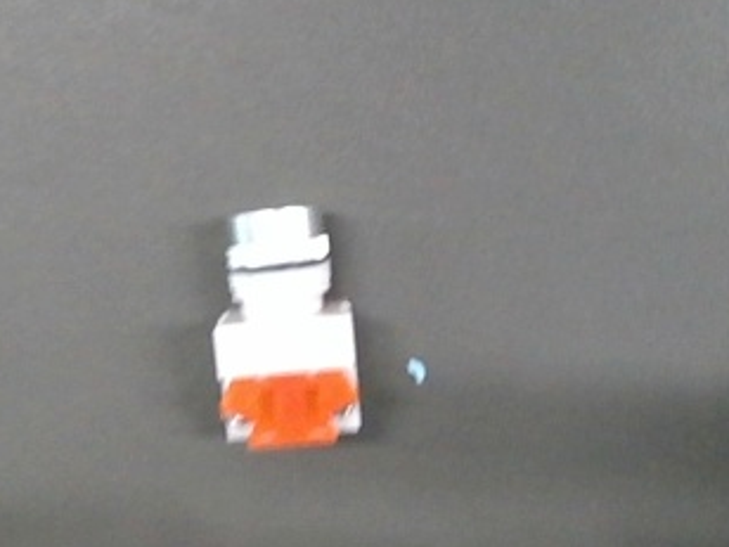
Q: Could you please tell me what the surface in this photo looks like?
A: It is a plain, dark grey surface.
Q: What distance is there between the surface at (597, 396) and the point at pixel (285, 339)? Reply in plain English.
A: Estimated: 9.6 cm.
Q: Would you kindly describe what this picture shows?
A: A blurry view from above shows a white object with a bright orange part at one end and a silvery part at the other, with a tiny light blue piece lying to its right on a plain dark grey surface.
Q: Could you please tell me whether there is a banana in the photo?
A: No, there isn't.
